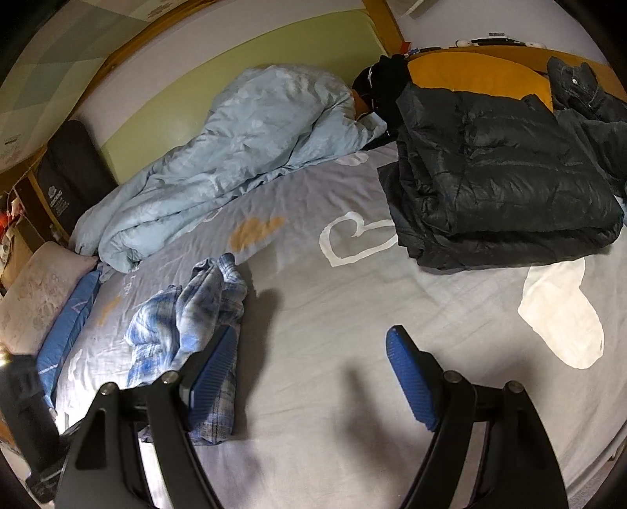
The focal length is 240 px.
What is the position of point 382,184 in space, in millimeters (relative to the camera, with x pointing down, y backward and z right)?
(-94, -263, 83)

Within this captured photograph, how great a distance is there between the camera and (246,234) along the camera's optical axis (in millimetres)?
503

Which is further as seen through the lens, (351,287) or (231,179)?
(231,179)

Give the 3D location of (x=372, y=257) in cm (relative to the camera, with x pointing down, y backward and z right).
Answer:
(-0.9, -29.2, 7.5)

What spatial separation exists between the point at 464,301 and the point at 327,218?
27.0cm

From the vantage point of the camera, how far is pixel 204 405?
6.8cm

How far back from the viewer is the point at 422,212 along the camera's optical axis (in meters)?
0.199

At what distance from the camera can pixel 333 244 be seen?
0.345 meters

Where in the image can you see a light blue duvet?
(235, 157)

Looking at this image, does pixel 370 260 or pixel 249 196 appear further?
pixel 249 196

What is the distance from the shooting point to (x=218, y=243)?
534 millimetres

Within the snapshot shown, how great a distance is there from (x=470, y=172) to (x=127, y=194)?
1024mm

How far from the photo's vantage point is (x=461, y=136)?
18.3cm

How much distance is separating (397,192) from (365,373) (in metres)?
0.178

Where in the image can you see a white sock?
(564,313)

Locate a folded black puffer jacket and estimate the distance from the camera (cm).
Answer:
(502, 180), 14.5 cm

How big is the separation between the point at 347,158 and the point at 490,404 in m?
0.627

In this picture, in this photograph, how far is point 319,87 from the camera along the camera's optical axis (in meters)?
0.552

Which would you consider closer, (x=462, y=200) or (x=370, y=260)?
(x=462, y=200)

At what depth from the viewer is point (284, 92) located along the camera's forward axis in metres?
0.541
